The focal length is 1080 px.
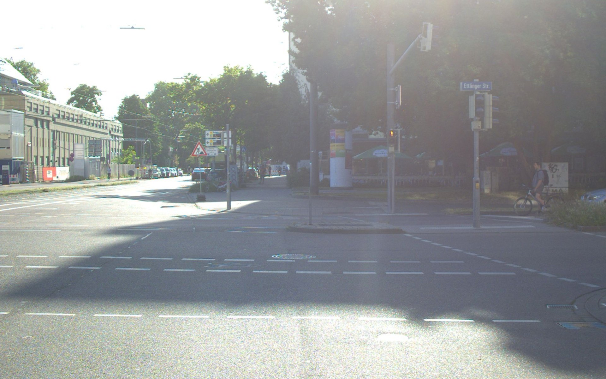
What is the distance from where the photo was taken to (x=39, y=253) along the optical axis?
18893 mm

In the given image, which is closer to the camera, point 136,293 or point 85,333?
point 85,333

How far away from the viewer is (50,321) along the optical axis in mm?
11006

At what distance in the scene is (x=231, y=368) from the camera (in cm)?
863

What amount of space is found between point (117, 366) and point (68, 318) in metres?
2.94

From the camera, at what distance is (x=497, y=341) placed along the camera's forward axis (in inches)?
402

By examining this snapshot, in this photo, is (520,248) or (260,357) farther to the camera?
(520,248)

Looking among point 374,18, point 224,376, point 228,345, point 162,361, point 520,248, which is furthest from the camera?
point 374,18

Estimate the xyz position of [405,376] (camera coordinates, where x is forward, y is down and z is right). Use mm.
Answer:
(8365, 1463, 811)

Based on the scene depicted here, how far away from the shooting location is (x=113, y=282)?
1477cm

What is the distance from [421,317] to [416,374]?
3268 mm

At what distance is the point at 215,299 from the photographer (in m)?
13.0

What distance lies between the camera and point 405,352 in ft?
31.3

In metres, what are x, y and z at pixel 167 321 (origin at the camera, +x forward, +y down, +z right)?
(11.16, 1.39, -1.38)

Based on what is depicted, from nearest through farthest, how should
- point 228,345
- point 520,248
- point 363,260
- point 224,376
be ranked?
point 224,376
point 228,345
point 363,260
point 520,248

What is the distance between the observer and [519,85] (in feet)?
141

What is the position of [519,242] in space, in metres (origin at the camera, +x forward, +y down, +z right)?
(21.94, 1.14, 4.45)

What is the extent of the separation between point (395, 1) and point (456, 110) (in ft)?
20.1

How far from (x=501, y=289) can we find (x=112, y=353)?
6.87 meters

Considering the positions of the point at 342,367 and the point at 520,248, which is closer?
the point at 342,367

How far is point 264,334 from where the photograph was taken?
1038cm

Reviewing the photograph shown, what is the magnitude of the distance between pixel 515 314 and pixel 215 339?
150 inches

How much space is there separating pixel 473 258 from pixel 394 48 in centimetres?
2647
